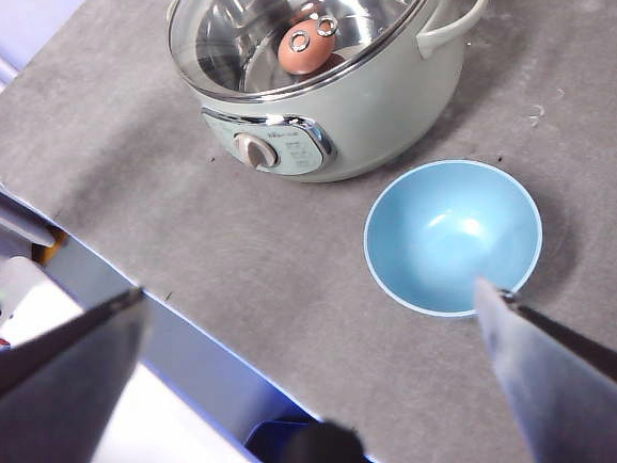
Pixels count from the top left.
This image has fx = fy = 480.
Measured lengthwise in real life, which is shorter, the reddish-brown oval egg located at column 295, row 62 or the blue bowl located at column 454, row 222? the reddish-brown oval egg
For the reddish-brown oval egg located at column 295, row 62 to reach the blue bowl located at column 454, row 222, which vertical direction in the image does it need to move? down
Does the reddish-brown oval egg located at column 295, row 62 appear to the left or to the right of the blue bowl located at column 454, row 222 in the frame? left
